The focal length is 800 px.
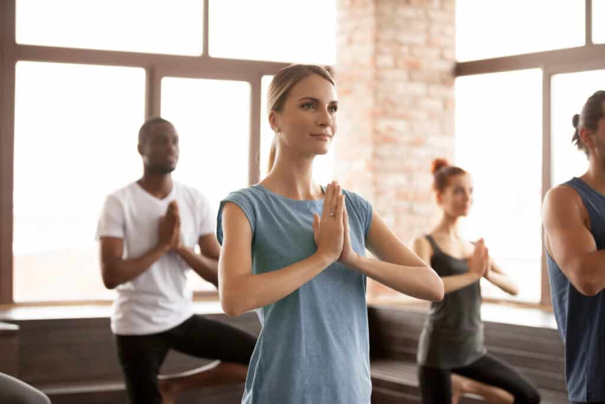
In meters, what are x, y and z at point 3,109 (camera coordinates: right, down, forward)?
(-2.08, -0.64, 5.56)

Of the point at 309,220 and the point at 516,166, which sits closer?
the point at 309,220

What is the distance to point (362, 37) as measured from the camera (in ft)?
19.5

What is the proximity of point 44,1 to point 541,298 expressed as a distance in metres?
4.05

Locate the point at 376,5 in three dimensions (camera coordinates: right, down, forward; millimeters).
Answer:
(547, -1451, 5906)

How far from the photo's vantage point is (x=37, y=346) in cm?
479

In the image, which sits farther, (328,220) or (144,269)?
(144,269)

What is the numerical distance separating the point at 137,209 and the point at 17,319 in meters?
2.01

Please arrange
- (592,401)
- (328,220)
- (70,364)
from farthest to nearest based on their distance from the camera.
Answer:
(70,364) > (592,401) > (328,220)

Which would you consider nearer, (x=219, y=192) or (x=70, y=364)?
(x=70, y=364)

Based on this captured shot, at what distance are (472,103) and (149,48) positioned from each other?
2457 millimetres

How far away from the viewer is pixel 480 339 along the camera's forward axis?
11.3 feet

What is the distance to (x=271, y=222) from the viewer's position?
1622 millimetres

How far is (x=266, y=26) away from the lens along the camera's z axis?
613cm

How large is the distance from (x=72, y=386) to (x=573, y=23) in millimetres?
4015

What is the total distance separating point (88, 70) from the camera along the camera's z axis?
577 centimetres

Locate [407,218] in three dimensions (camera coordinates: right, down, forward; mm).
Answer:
(782, 123, 5938)

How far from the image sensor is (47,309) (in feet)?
17.4

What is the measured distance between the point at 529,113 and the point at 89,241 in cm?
327

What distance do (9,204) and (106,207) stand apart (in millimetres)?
2749

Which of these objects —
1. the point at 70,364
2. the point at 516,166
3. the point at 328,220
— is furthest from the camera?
the point at 516,166

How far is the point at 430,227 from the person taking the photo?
599 cm

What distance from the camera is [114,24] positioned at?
5809 millimetres
